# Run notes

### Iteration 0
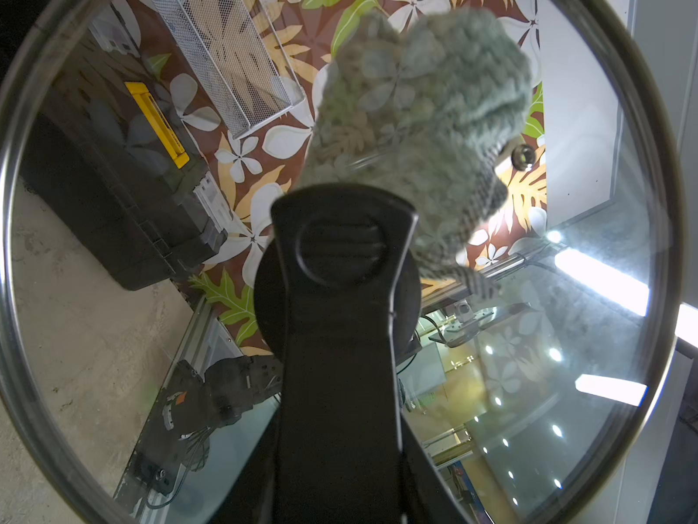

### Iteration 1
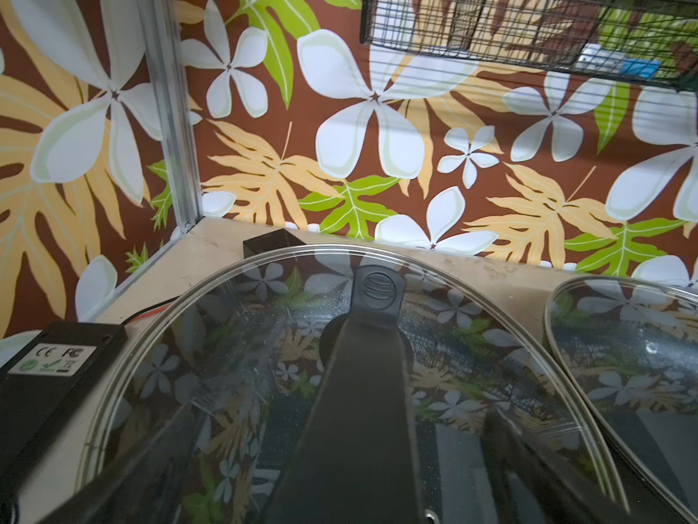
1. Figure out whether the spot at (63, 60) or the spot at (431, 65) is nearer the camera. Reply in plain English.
That's the spot at (63, 60).
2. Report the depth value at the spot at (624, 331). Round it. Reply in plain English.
Maybe 35 cm.
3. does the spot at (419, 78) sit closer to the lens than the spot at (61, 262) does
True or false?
false
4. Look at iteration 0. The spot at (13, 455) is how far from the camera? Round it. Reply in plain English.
The camera is 28 cm from the spot at (13, 455).
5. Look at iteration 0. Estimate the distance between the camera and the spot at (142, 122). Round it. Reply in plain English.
Somewhere near 41 cm.
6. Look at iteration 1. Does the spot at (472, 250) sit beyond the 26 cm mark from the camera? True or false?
true
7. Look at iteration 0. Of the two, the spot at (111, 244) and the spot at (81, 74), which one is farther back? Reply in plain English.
My answer is the spot at (111, 244).
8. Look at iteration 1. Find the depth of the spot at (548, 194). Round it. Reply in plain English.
It's roughly 52 cm from the lens.
